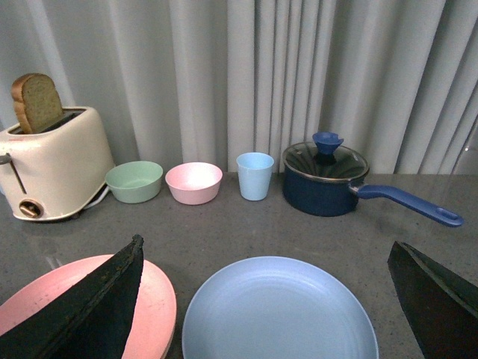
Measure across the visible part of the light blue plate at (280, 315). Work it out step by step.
Real size ≈ 21.3 cm
Edges: (188, 307), (362, 307)
Apparent size = 362 - 188 = 174 px
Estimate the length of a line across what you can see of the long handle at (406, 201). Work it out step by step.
Real size ≈ 17.2 cm
Edges: (355, 185), (462, 219)
Apparent size = √((462 - 355)² + (219 - 185)²) = 112 px
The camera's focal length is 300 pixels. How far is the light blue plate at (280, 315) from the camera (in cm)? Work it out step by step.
Depth = focal length · real size / apparent size = 300 · 21.3 / 174 = 36.7 cm
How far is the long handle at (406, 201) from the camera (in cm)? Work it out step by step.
Depth = focal length · real size / apparent size = 300 · 17.2 / 112 = 46.1 cm
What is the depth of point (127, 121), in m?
0.69
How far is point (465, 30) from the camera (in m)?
0.56
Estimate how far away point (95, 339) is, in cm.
7.3
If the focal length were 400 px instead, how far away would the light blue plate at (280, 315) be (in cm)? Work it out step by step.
Depth = focal length · real size / apparent size = 400 · 21.3 / 174 = 49.0 cm
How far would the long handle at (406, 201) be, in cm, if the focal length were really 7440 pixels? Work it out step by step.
Depth = focal length · real size / apparent size = 7440 · 17.2 / 112 = 1142.6 cm
